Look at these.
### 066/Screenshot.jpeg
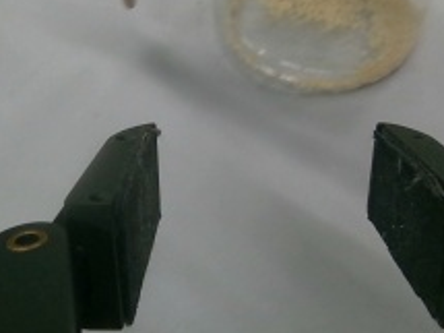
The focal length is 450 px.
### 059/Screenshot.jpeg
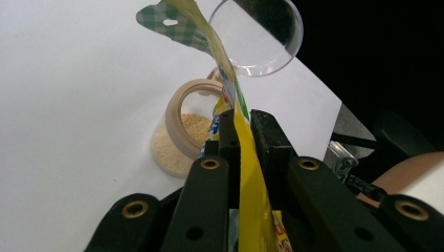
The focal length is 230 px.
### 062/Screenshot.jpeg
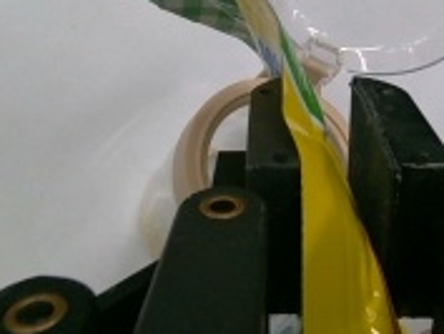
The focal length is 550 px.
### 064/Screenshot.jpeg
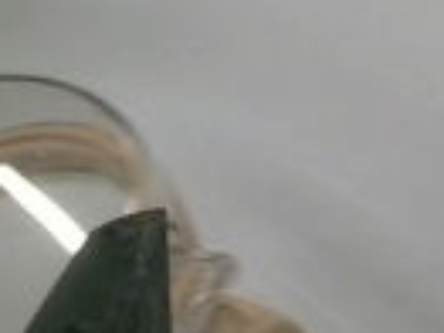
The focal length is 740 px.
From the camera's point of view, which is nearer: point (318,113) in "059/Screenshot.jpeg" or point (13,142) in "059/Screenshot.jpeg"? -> Point (13,142) in "059/Screenshot.jpeg"
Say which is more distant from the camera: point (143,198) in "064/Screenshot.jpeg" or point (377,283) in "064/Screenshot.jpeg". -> Point (377,283) in "064/Screenshot.jpeg"
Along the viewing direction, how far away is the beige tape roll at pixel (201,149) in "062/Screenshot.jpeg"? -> 208 millimetres
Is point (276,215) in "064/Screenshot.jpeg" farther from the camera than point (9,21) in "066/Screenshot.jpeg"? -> Yes
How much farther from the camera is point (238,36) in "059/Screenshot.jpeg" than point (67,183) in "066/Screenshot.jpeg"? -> 51 millimetres
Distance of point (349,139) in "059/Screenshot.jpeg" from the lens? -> 1356 millimetres
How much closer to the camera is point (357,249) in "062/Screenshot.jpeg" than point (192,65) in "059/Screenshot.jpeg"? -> 256 millimetres
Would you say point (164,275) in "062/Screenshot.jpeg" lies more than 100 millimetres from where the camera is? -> No
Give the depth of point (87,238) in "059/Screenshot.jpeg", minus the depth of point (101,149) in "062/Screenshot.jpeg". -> -84 millimetres
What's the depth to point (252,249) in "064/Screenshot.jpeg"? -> 257 millimetres
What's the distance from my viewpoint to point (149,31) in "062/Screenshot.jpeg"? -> 320 millimetres
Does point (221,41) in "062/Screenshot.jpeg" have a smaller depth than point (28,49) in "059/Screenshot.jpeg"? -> No
